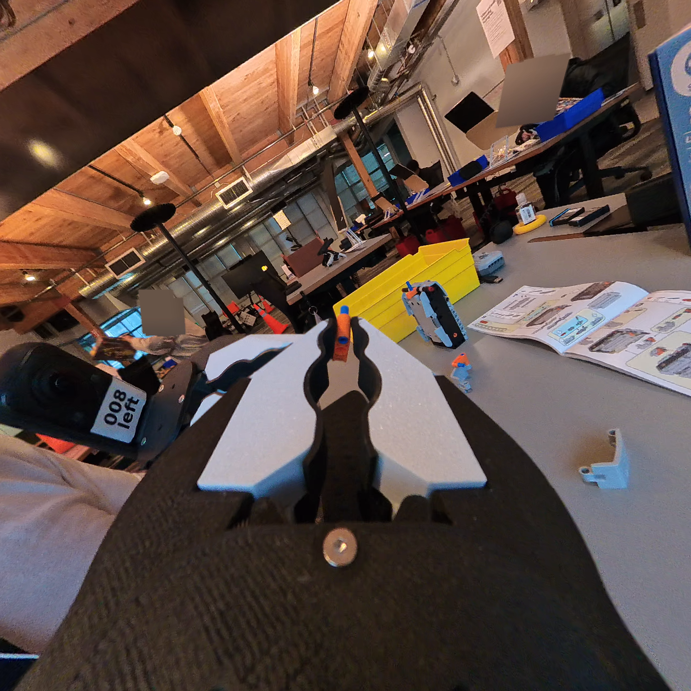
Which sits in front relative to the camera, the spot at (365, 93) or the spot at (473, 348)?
The spot at (473, 348)
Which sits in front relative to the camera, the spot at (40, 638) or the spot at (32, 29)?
The spot at (40, 638)
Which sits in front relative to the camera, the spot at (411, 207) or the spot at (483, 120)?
The spot at (483, 120)
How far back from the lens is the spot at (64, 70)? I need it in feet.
Approx. 7.3ft
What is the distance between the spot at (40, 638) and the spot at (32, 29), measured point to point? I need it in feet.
Approx. 11.2ft
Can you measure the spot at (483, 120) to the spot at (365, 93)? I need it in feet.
Approx. 4.5ft
